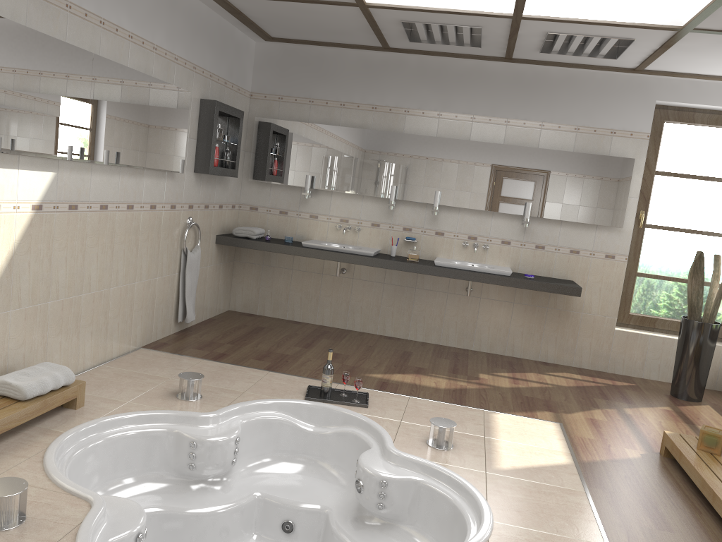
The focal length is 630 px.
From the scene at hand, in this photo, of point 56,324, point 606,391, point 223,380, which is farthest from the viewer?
point 606,391

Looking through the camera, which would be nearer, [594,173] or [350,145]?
[594,173]

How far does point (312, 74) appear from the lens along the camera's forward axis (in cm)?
586

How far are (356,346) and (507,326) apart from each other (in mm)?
1437

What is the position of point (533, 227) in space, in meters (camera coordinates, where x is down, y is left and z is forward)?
(-0.39, -1.55, 5.64)

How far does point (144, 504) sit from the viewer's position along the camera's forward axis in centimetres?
322

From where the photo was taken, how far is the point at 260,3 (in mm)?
4594

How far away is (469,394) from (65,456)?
2.67 m

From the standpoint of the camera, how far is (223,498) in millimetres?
3381

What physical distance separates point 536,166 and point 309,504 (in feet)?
11.6

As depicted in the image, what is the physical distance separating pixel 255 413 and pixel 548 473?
1.68 m

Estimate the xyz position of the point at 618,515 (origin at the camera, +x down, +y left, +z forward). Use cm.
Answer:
(114, -119, 291)

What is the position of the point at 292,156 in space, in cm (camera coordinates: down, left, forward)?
(-108, 64, 589)

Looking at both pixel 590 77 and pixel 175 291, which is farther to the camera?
pixel 590 77

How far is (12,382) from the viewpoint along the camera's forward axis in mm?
3003

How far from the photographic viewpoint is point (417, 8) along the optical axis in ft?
13.8

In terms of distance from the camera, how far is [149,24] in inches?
161

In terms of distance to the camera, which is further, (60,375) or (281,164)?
(281,164)

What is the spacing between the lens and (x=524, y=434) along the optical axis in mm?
3810

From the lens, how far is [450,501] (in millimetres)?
2985

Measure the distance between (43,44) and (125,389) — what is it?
193 cm

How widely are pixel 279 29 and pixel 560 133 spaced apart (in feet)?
8.52

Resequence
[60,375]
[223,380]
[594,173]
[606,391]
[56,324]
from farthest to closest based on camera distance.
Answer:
[594,173]
[606,391]
[223,380]
[56,324]
[60,375]
